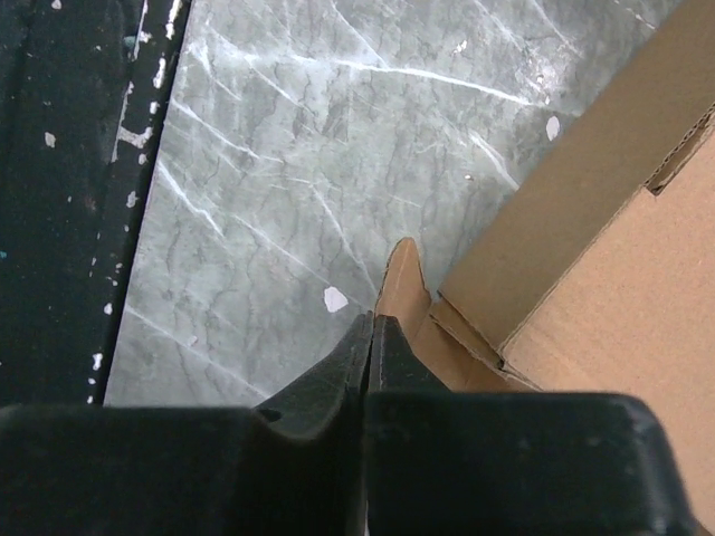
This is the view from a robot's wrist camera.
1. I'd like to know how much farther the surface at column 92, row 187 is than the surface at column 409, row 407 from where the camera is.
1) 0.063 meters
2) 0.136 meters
2) 0.136 meters
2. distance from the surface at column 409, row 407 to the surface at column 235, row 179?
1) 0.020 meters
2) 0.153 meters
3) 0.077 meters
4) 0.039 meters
2) 0.153 meters
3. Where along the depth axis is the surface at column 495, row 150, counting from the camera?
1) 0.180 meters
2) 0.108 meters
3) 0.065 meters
1) 0.180 meters
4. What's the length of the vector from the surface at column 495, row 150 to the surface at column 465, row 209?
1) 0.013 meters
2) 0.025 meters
2) 0.025 meters
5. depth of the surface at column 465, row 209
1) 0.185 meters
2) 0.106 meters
1) 0.185 meters
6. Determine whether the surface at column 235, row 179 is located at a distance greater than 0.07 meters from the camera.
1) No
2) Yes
2) Yes
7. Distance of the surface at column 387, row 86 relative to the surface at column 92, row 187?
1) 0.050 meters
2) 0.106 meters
2) 0.106 meters
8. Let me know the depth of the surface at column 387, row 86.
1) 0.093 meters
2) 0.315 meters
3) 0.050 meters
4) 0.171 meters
4) 0.171 meters
